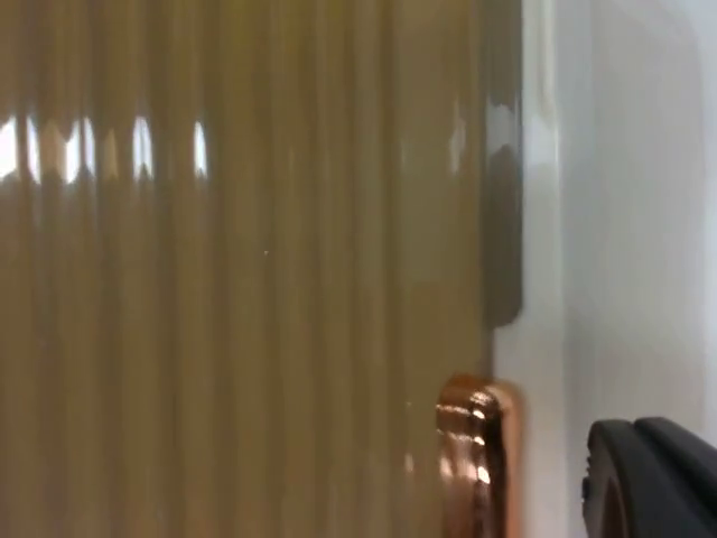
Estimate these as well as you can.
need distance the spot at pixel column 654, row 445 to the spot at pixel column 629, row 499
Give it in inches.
0.7

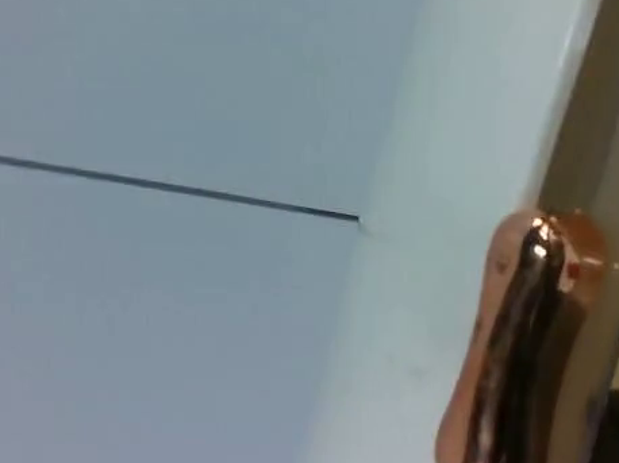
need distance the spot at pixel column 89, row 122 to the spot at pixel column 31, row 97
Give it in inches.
0.9

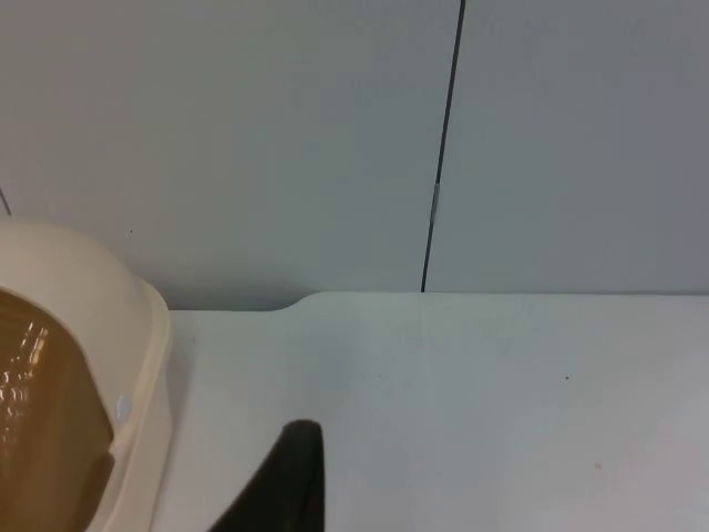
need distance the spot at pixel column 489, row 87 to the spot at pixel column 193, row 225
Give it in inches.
11.6

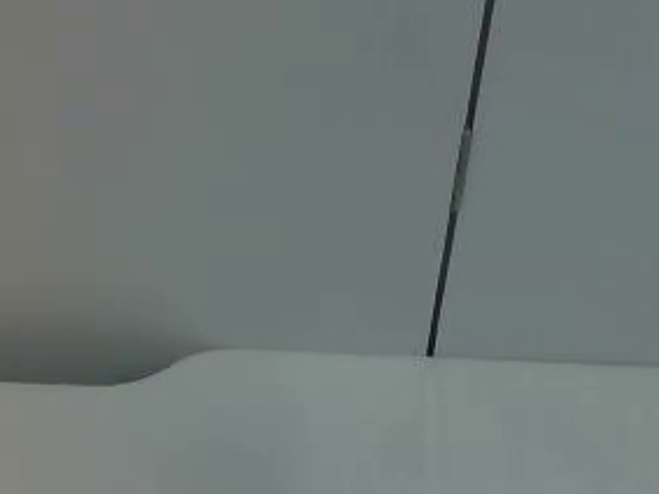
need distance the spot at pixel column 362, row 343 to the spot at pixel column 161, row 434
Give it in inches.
4.4

